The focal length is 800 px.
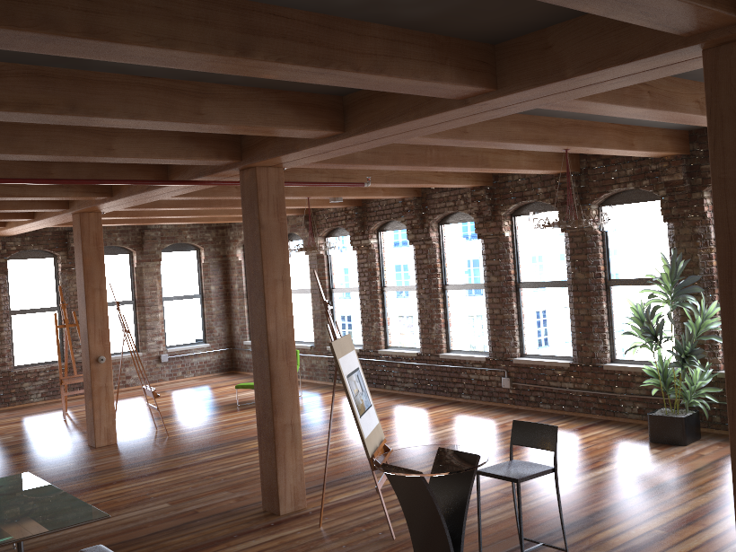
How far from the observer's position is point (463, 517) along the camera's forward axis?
4.93 m

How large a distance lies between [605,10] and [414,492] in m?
3.01

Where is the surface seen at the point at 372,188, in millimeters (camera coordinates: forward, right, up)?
(11625, 59, 1277)

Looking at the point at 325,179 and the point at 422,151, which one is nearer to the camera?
the point at 422,151

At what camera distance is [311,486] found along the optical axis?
7.89m

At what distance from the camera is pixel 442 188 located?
11.9 m

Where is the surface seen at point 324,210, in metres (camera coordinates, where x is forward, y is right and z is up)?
(14.22, -0.78, 1.17)

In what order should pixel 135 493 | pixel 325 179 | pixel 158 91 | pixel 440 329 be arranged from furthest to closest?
pixel 440 329, pixel 325 179, pixel 135 493, pixel 158 91

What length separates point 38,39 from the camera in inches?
121

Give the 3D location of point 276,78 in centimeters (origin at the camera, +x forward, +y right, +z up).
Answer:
(397, -46, 99)

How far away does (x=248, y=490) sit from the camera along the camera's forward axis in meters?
7.93

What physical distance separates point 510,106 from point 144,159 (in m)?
3.06

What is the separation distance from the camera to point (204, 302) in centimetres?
1695

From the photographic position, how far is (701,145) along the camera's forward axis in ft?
28.6

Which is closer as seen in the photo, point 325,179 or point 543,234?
point 543,234

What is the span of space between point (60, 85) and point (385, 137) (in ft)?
7.60

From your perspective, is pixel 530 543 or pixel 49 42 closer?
pixel 49 42

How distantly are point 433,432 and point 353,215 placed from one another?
4596mm

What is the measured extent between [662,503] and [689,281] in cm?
264

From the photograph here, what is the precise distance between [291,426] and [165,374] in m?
9.76

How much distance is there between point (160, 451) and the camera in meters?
9.95

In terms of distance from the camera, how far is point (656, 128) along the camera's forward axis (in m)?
8.41

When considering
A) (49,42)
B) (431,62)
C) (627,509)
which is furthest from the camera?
(627,509)
